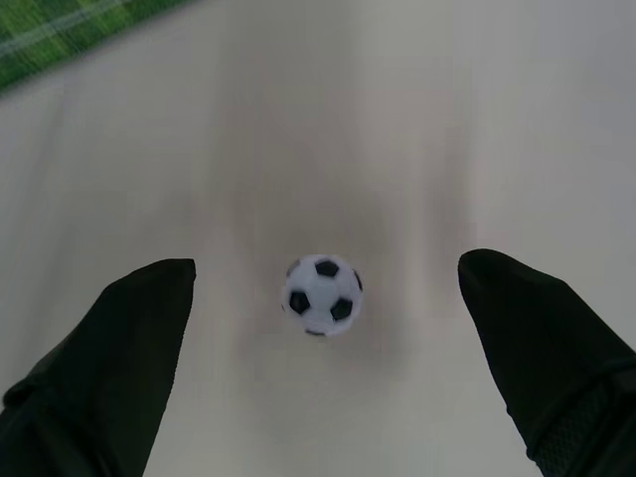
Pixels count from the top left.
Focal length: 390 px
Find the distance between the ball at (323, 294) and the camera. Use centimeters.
9.9

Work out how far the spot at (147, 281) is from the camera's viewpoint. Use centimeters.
8.0

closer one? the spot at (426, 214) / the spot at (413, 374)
spot at (413, 374)

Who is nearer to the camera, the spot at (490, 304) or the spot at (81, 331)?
spot at (81, 331)

